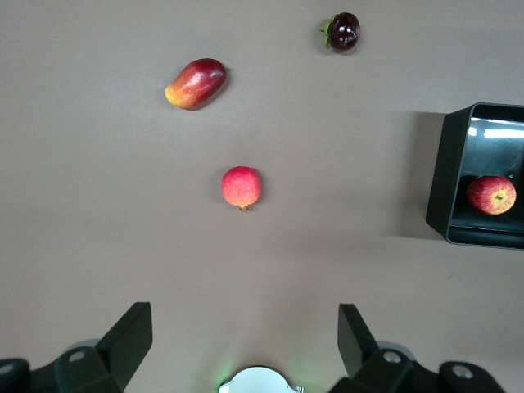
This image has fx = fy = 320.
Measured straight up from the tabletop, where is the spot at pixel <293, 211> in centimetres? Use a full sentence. Measured up from the tabletop, the spot at pixel <293, 211> is at 0.0 cm.
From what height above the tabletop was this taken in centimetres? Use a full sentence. The camera is 64.8 cm above the tabletop.
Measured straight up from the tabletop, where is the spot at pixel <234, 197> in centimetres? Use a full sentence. The spot at pixel <234, 197> is 6.4 cm above the tabletop.
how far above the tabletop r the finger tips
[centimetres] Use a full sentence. To bring its tips level with the tabletop, the hand must descend 49.8 cm.
